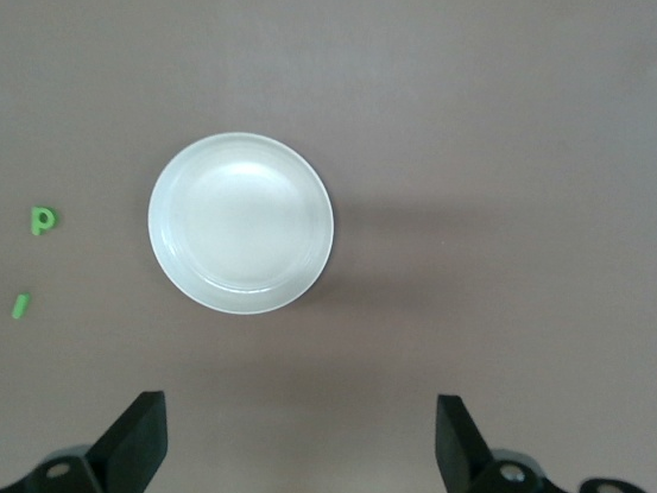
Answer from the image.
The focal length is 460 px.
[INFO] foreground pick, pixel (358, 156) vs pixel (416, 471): Pixel (358, 156)
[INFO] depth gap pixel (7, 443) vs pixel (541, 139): 100 mm
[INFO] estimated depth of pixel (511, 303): 537 mm
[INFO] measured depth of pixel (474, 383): 562 mm
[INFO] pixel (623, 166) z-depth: 497 mm
